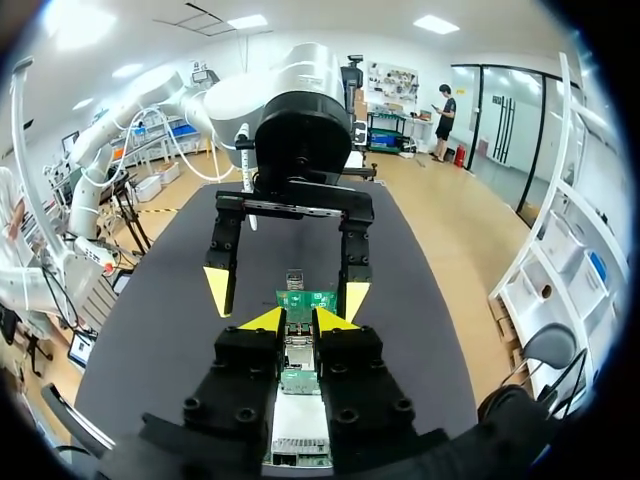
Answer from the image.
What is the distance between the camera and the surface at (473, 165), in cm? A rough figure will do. About 306 cm.
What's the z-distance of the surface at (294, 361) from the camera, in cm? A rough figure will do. That's 13 cm.
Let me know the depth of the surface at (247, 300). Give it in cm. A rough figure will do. 34 cm, roughly.
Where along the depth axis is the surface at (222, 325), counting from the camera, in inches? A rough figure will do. It's 12 in away.
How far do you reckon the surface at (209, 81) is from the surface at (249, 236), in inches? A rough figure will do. The distance is about 156 in.
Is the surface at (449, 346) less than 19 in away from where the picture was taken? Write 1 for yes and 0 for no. 1
